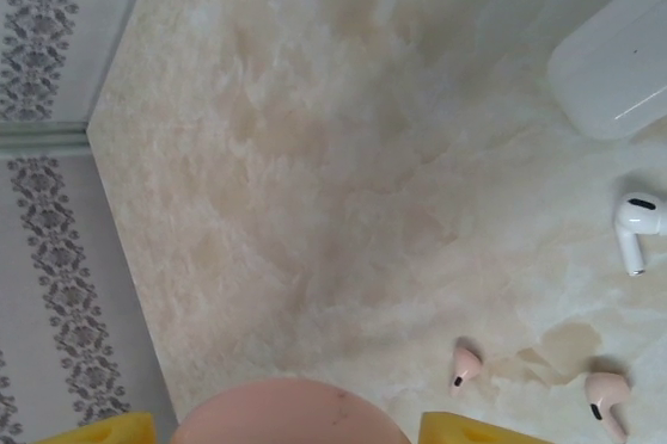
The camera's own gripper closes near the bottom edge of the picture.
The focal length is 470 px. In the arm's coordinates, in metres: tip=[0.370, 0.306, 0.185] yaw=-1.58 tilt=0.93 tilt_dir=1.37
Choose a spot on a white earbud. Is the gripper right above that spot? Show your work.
White earbud: pixel (634, 227)
Spot straight below the gripper: (287, 435)
Error right in the image ≈ 0.007 m
Error up in the image ≈ 0.020 m
Image right, in the arm's axes = (cos(yaw), sin(yaw)) = (cos(-1.58), sin(-1.58)) = (-0.009, -1.000)
Image up, in the arm's axes = (-sin(yaw), cos(yaw)) = (1.000, -0.009)
Move = error right * image right + error up * image up = 0.007 * (-0.009, -1.000) + 0.020 * (1.000, -0.009) = (0.020, -0.007) m
Target = tip + move = (0.370, 0.306) + (0.020, -0.007) = (0.390, 0.299) m
Length of the move = sqrt(0.020^2 + (-0.007)^2) = 0.021 m
Lined up (within 0.02 m)? 0.021 >= 0.02, so no
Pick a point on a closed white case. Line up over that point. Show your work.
Closed white case: pixel (619, 62)
Spot straight below the gripper: (287, 435)
Error right in the image ≈ -0.006 m (measured parallel to the ground, though from here the point appears right of the landing spot)
Error up in the image ≈ 0.078 m
Image right, in the arm's axes = (cos(yaw), sin(yaw)) = (cos(-1.58), sin(-1.58)) = (-0.009, -1.000)
Image up, in the arm's axes = (-sin(yaw), cos(yaw)) = (1.000, -0.009)
Move = error right * image right + error up * image up = -0.006 * (-0.009, -1.000) + 0.078 * (1.000, -0.009) = (0.078, 0.005) m
Target = tip + move = (0.370, 0.306) + (0.078, 0.005) = (0.448, 0.311) m
Length of the move = sqrt(0.078^2 + 0.005^2) = 0.078 m
Already lined up (within 0.02 m)? 0.078 >= 0.02, so no
